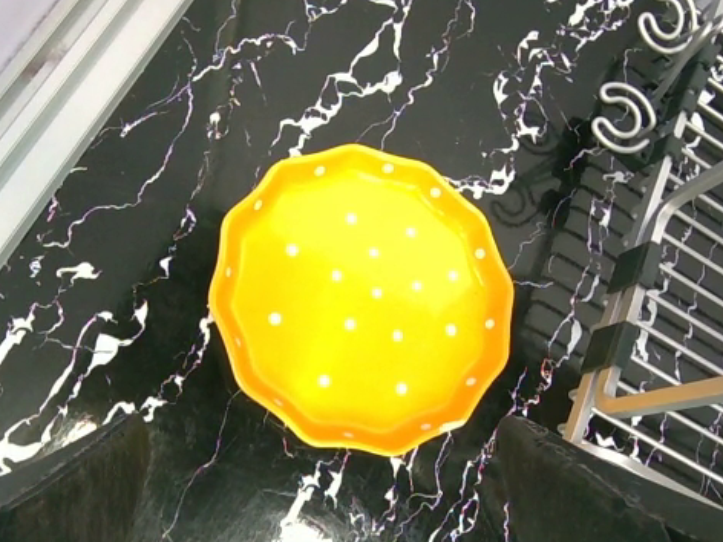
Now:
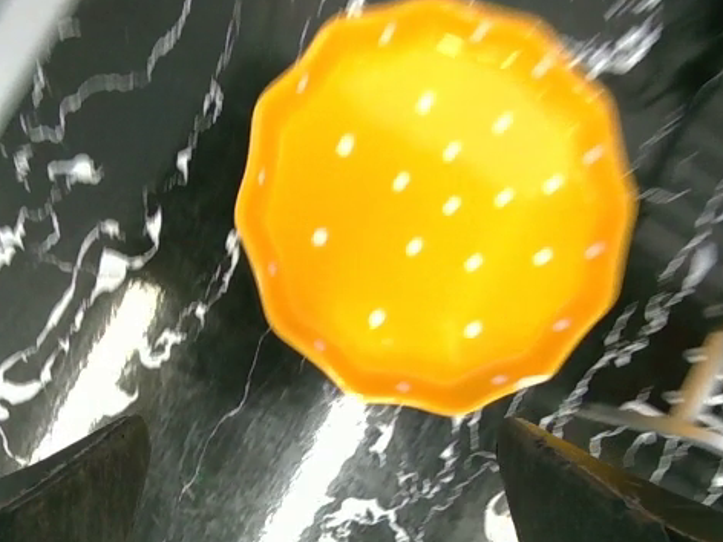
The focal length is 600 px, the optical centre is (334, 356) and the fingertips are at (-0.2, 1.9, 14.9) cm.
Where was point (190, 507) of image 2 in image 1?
out of view
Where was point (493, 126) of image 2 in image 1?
[406, 232]
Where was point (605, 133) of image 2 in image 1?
[489, 237]
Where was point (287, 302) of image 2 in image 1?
[251, 368]
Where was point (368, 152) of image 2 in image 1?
[310, 254]
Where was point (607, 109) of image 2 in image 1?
[488, 219]
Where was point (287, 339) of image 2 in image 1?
[252, 397]
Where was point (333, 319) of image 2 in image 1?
[288, 382]
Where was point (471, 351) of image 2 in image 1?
[401, 405]
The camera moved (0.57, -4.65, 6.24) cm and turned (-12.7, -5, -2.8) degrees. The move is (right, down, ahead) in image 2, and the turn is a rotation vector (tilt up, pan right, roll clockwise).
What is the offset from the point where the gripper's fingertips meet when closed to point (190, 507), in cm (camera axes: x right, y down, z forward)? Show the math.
In image 1: out of view, so can't triangulate
Estimated depth ≈ 29.9 cm
Right of the camera = (x − centre x) × depth / focal length = (190 − 334) × 29.9 / 600 = -7.2 cm
Down from the camera = (y − centre y) × depth / focal length = (507 − 356) × 29.9 / 600 = 7.5 cm
From the fingertips = (right, down, depth) − fingertips = (-7.2, 7.5, 29.9) − (-0.2, 1.9, 14.9) = (-7.0, 5.6, 15.0) cm
Between the fingers? no
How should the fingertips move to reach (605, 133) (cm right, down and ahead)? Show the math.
In image 1: (489, 237)
Lens distortion: small
Without the rotation = (489, 237) rotated by (12.7, 5, 2.8) degrees = (570, 94)
Parallax in y = 94 − 133 = -39 px
Pixels from centre = 94 − 356 = -262 px
Depth = (focal length × move down − pixels from centre × move ahead) / parallax = (600 × (-4.65) − (-262) × 6.24) / (-39) = (-2790 − (-1634.88)) / (-39) = -1155.12 / (-39) = 29.6 cm
Right of the camera ≈ 13.6 cm
Down from the camera ≈ -11.2 cm
From the fingertips = (right, down, depth) − fingertips = (13.6, -11.2, 29.6) − (-0.2, 1.9, 14.9) = (13.8, -13.1, 14.7) cm
Between the fingers? no
